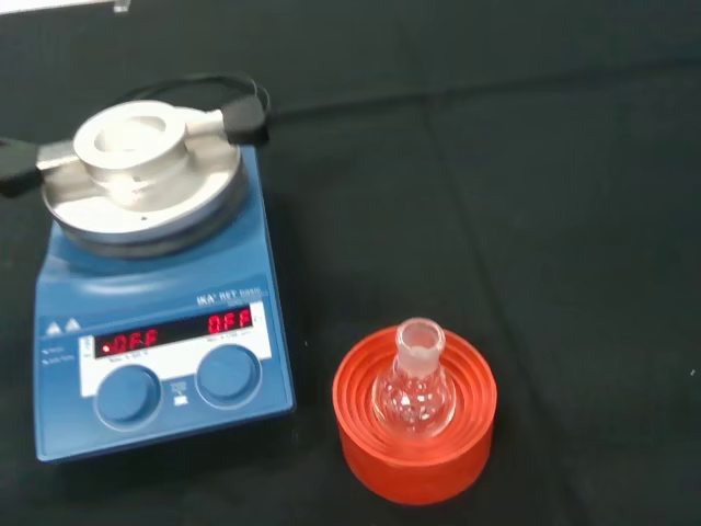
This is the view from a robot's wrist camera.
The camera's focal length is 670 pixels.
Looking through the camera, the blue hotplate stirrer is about 443 mm away.
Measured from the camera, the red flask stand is 362 mm away.
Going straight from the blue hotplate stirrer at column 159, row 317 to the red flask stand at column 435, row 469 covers 205 mm.
